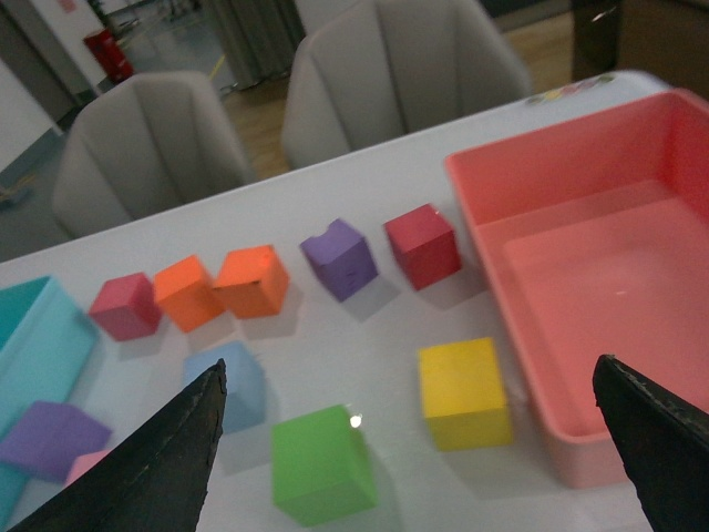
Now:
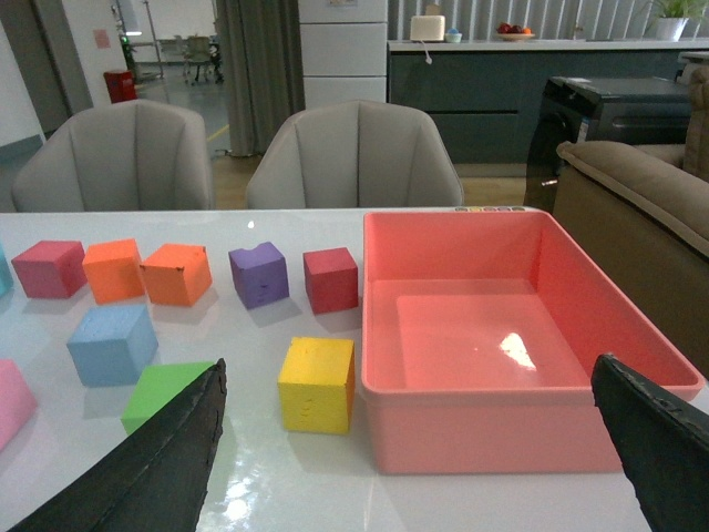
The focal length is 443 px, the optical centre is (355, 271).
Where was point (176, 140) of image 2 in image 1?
[190, 111]
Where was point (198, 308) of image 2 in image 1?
[287, 313]
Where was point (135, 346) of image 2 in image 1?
[245, 390]
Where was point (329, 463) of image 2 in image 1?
[504, 485]
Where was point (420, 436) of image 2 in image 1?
hidden
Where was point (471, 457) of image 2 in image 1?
hidden
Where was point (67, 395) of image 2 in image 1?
hidden
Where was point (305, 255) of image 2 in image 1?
[385, 226]
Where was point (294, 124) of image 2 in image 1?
[308, 52]
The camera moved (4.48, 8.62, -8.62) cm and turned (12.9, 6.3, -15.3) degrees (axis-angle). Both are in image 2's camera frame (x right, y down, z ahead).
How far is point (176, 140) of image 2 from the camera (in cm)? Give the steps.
Same point in image 1: (190, 111)
Lens distortion: small
Corrected for the turn = (190, 111) rotated by (-12.9, -6.3, 15.3) degrees = (180, 169)
Parallax in y = 169 - 140 = 29 px
Pixels from centre = 169 - 271 = -102 px
Depth = (focal length * move down - pixels from centre * move ahead) / parallax = (443 * 8.62 - (-102) * (-8.62)) / 29 = (3818.66 - 879.24) / 29 = 2939.42 / 29 = 101.4 cm
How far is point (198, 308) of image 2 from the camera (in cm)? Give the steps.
Same point in image 1: (287, 313)
Lens distortion: small
Corrected for the turn = (287, 313) rotated by (-12.9, -6.3, 15.3) degrees = (209, 391)
Parallax in y = 391 - 308 = 83 px
Pixels from centre = 391 - 271 = 120 px
Depth = (focal length * move down - pixels from centre * move ahead) / parallax = (443 * 8.62 - 120 * (-8.62)) / 83 = (3818.66 - (-1034.4)) / 83 = 4853.06 / 83 = 58.5 cm
